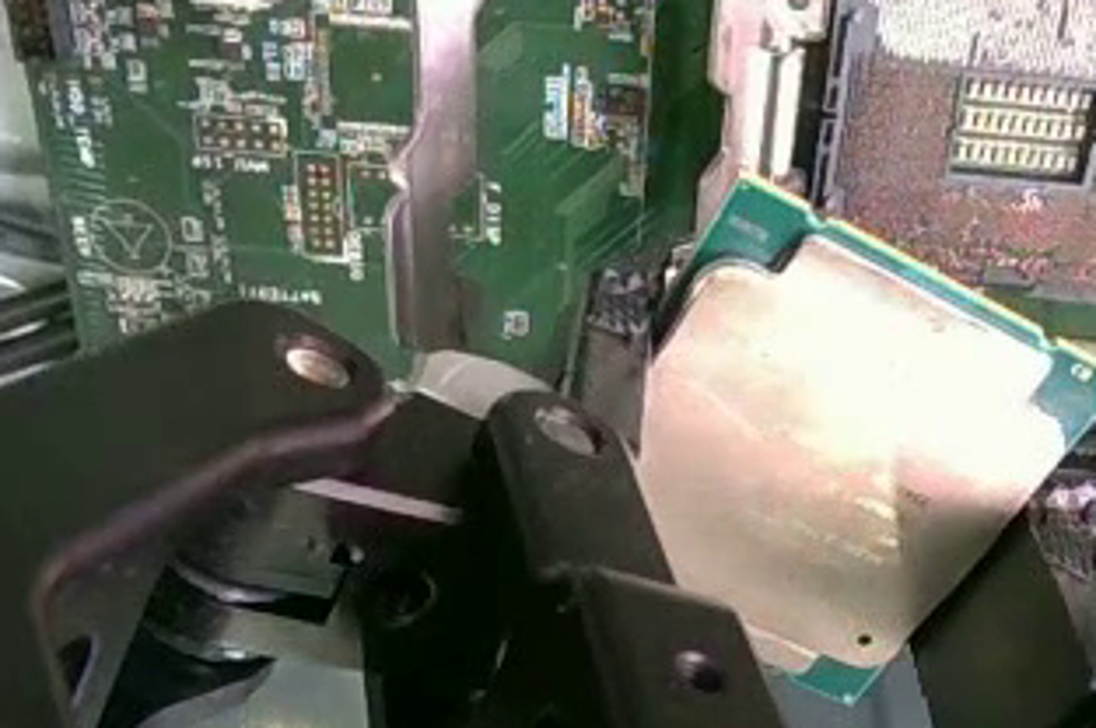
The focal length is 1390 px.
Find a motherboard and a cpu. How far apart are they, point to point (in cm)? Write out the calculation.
Motherboard: at (299, 110), depth ≈ 20.0 cm
Cpu: at (856, 432), depth ≈ 14.4 cm
Difference across the image ≈ 9.0 cm
Depth difference = 20.0 - 14.4 = 5.6 cm
Distance = √(difference across the image² + depth difference²) = √(9.0² + 5.6²) = 10.6 cm
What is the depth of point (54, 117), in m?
0.202
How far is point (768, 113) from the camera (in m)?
0.192
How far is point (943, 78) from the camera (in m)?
0.192
